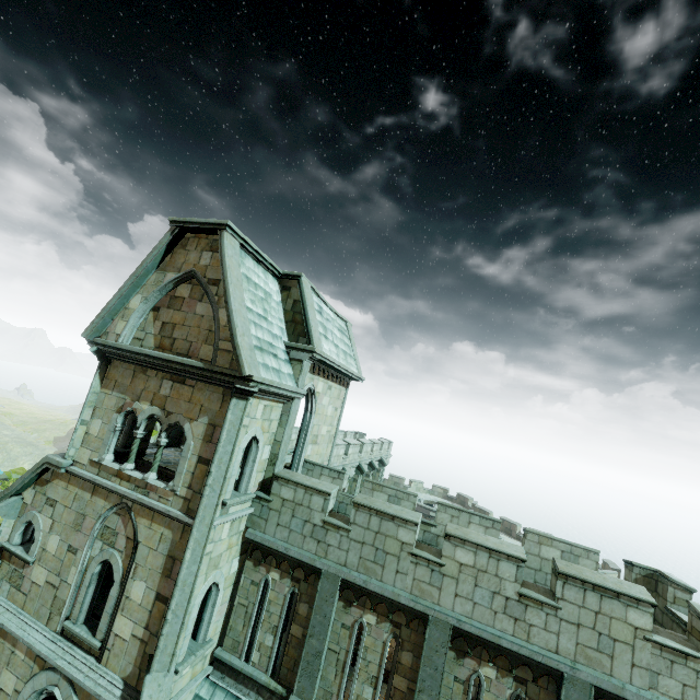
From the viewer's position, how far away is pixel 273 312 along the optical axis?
1302 centimetres

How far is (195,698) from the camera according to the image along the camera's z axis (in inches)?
412

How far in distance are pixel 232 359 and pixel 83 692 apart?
9.48 meters

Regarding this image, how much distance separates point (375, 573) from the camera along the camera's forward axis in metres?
10.1

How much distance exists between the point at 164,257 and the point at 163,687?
12041mm

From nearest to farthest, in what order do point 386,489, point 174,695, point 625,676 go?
point 625,676 → point 174,695 → point 386,489

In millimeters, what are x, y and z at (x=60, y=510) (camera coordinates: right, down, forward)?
(-9176, 5082, 11102)

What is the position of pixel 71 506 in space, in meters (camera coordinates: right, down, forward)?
(-8.75, 4.93, 11.00)

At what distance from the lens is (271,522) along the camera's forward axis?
11.3 m

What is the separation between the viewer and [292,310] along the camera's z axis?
1364 centimetres

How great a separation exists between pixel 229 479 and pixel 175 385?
3.35 metres

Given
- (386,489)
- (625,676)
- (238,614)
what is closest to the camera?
(625,676)

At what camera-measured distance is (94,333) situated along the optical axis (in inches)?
461

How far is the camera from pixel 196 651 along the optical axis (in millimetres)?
10141

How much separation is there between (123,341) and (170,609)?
7.98 metres

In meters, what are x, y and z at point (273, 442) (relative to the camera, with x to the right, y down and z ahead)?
(-2.68, 3.26, 12.33)

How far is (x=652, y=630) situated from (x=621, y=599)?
97 centimetres

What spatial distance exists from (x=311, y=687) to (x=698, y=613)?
32.4 ft

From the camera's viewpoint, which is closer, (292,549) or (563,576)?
(563,576)

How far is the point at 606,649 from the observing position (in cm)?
823

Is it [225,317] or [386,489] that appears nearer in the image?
[225,317]

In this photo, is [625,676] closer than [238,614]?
Yes

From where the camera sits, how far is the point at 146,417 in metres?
10.9
